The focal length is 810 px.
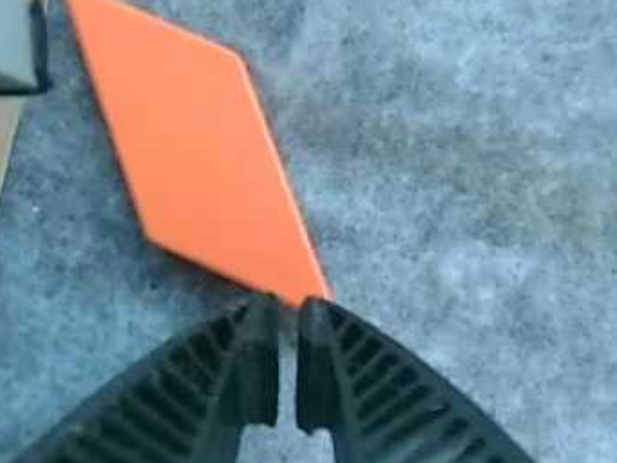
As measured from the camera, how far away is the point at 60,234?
0.143 metres

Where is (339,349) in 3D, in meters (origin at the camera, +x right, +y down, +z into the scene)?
(0.004, 0.016, 0.112)

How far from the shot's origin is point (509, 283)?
147mm

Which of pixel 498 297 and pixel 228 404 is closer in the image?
pixel 228 404

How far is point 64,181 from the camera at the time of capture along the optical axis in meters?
0.144

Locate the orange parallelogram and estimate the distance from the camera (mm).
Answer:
(190, 145), 135 mm

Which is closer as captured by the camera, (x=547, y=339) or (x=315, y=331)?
(x=315, y=331)

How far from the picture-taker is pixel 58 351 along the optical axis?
140 mm

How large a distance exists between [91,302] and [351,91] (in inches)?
2.32

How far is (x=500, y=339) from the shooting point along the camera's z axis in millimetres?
146

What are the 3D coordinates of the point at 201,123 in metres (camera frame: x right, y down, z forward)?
(-0.018, -0.018, 0.135)

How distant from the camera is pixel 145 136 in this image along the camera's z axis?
13.5cm

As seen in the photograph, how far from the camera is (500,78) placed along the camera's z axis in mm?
150

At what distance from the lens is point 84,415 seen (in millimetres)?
98

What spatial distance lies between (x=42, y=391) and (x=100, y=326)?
14 millimetres

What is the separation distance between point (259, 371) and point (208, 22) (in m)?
0.067
